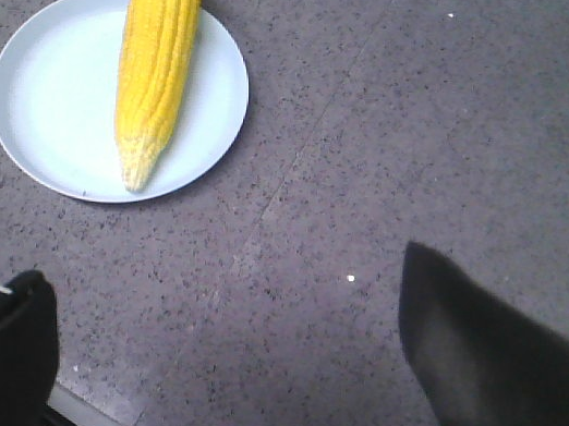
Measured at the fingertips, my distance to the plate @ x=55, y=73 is 13 in.
